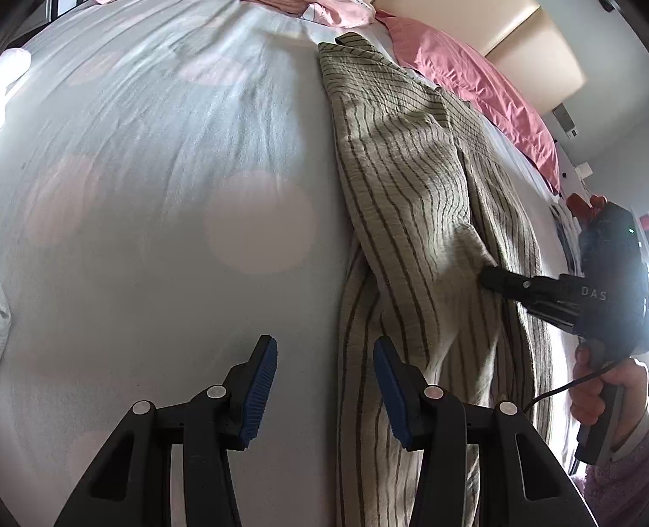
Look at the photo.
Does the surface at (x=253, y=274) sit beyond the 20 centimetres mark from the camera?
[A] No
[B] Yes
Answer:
A
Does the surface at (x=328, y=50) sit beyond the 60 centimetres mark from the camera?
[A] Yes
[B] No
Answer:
B
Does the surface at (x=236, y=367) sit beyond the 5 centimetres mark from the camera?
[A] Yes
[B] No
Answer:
A
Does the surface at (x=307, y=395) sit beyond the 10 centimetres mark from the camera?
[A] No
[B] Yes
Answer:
B
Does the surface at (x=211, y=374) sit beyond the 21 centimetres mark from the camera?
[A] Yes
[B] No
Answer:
B
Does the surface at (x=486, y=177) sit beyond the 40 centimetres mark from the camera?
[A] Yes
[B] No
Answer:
B
